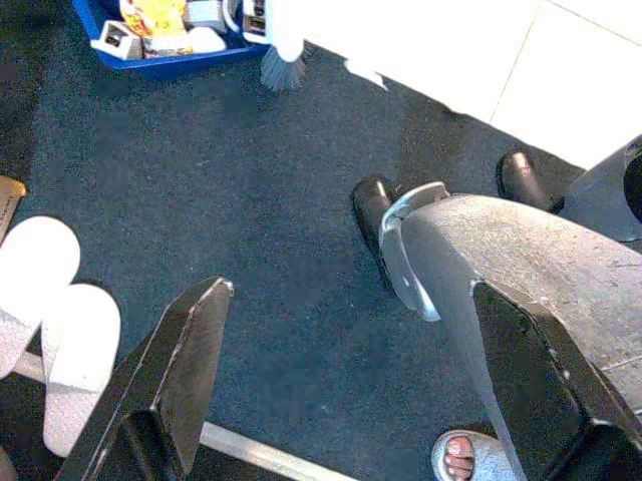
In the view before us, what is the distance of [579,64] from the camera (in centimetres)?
69.7

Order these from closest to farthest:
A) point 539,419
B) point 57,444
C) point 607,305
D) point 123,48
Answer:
point 539,419, point 607,305, point 123,48, point 57,444

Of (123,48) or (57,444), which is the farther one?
(57,444)

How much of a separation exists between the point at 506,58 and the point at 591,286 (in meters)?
0.680

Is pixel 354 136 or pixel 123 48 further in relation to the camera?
pixel 354 136

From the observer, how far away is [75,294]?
0.604 metres

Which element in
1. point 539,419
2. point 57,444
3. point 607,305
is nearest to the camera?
point 539,419

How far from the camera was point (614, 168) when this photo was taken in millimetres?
386

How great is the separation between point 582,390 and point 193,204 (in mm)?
617

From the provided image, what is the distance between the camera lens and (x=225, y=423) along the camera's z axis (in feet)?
2.080

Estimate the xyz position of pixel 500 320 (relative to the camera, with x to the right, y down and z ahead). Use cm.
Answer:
(4.1, 2.0, 9.5)

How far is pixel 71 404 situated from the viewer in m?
0.597

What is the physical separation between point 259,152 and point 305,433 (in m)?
0.451

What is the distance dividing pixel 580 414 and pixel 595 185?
43.0 cm

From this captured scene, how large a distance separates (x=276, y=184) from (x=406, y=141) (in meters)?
0.222

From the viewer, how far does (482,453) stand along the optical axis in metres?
0.672

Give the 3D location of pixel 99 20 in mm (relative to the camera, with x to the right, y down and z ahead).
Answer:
(-288, -275, 522)

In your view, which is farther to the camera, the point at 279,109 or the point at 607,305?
the point at 279,109

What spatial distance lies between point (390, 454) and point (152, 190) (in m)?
0.565

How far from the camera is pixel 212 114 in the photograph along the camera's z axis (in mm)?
631

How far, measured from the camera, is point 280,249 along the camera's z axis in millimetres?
644

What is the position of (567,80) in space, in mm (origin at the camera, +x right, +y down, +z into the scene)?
(414, -263, 694)

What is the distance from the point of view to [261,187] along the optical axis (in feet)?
2.099
